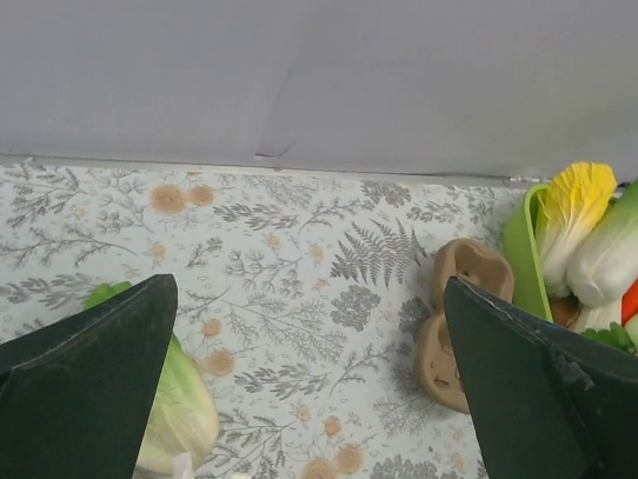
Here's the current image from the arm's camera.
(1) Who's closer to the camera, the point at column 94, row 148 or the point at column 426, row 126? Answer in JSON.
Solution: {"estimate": "point at column 94, row 148"}
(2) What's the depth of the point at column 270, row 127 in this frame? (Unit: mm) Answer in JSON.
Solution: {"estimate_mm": 563}
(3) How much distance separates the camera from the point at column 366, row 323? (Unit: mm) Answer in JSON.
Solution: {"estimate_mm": 583}
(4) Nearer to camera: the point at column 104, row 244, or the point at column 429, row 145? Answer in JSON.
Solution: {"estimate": "point at column 104, row 244"}
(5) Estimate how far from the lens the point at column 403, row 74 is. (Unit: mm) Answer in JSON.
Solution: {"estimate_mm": 516}
